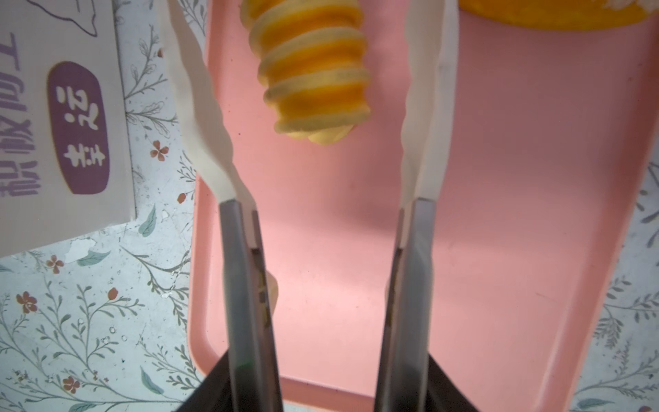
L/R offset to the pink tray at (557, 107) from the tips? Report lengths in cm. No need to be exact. From here, 14 centimetres right.
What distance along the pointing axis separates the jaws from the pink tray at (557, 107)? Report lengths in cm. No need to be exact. About 9 centimetres along the axis.
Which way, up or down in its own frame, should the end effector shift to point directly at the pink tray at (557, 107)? It's up in the gripper's frame.
